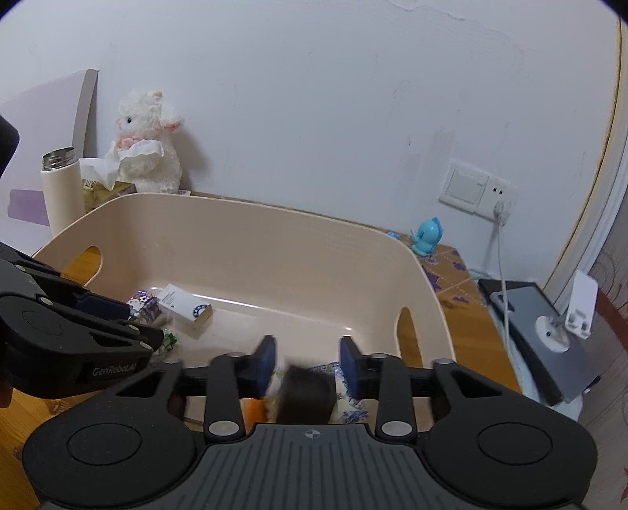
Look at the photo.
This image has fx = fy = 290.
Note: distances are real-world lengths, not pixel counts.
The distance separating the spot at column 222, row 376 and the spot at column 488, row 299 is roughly 58.3 cm.
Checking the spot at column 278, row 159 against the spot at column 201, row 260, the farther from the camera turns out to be the spot at column 278, row 159.
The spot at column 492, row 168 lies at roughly 47.7 cm from the camera.
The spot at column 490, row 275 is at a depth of 60.3 cm.
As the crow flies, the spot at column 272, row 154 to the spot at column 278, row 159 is 1.5 cm.
